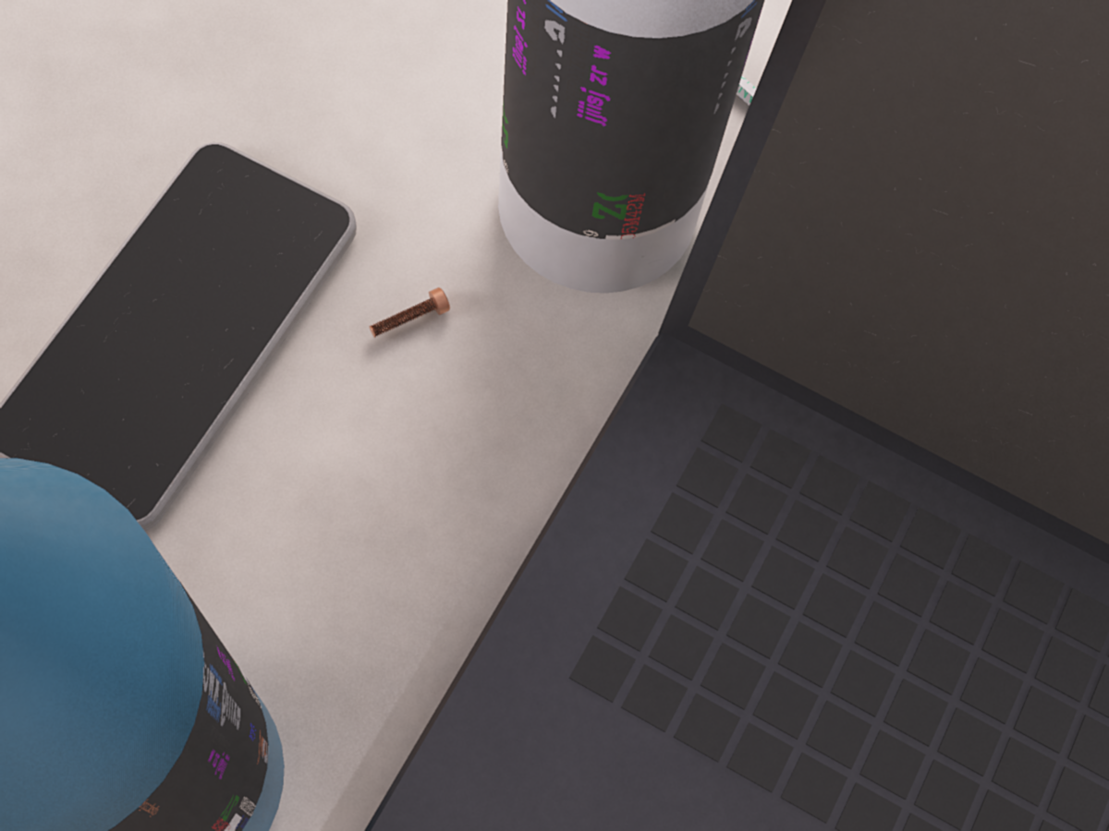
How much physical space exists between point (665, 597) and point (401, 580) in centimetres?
8.9

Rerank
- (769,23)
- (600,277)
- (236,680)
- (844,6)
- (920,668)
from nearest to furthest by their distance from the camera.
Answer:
(236,680) → (844,6) → (920,668) → (600,277) → (769,23)

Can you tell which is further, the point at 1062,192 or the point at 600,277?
the point at 600,277

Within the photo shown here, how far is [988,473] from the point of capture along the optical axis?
1.552 ft

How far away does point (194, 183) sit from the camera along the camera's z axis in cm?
51.5

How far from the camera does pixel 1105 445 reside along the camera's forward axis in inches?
17.43

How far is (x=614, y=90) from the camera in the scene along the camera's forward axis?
1.319 ft

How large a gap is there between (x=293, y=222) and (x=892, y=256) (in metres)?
0.22

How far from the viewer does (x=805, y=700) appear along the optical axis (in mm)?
451

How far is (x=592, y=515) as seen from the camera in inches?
18.56

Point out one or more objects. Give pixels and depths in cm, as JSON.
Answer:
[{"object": "bolt", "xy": [413, 312], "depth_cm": 50.2}]

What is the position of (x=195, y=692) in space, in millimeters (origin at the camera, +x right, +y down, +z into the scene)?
(-77, 59, 298)

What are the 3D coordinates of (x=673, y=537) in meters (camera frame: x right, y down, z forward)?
(0.040, 0.041, 0.469)

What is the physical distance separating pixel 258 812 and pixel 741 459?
0.641 ft

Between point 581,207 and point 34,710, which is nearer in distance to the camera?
point 34,710

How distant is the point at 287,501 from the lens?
479 mm

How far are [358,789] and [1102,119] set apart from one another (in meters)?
0.30

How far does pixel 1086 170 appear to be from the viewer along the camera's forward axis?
0.38 meters
